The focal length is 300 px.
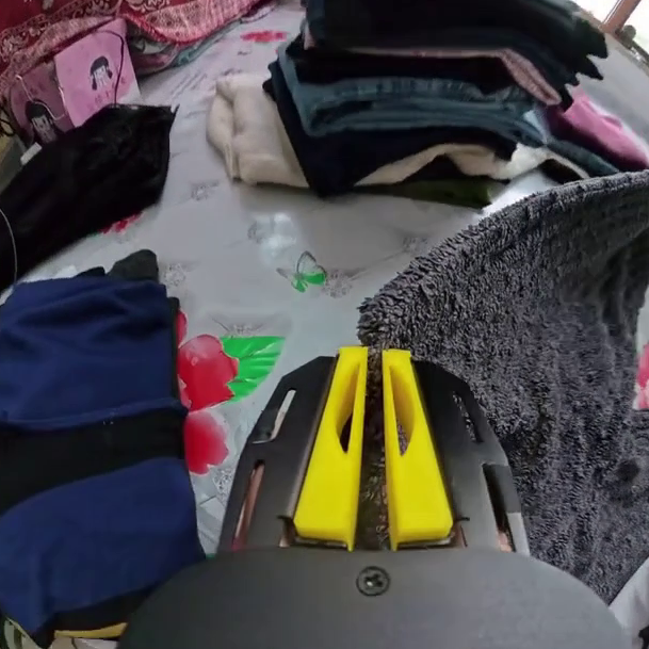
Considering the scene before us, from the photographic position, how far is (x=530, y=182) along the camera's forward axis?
487mm

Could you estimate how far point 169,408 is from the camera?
0.811 ft

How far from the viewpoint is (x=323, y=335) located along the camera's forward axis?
1.097 feet

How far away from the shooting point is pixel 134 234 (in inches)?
15.12

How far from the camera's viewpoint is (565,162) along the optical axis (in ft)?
1.568

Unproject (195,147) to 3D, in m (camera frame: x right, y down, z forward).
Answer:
(-0.235, -0.306, 0.461)

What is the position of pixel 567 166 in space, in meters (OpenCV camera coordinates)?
(0.524, -0.378, 0.480)

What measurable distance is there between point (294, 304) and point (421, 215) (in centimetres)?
23.3

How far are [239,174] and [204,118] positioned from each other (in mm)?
228

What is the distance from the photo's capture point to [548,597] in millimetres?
30

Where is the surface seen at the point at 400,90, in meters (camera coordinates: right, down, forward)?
(0.076, -0.282, 0.291)

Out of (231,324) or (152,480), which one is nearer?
(152,480)

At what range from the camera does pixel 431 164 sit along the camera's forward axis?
0.403 metres

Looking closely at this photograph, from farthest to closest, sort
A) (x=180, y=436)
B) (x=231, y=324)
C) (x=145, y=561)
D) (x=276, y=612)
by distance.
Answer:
(x=231, y=324), (x=180, y=436), (x=145, y=561), (x=276, y=612)

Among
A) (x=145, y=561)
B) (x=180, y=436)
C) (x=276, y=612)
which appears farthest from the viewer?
(x=180, y=436)

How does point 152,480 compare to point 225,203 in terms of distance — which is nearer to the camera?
point 152,480

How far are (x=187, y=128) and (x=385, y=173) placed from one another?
1.317 ft

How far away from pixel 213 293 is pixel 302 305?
0.107 m

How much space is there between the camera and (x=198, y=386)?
0.307 m

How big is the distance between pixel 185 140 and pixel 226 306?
36.7 centimetres

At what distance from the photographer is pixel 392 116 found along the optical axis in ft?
1.033

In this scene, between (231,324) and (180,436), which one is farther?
(231,324)

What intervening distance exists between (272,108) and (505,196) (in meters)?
0.436
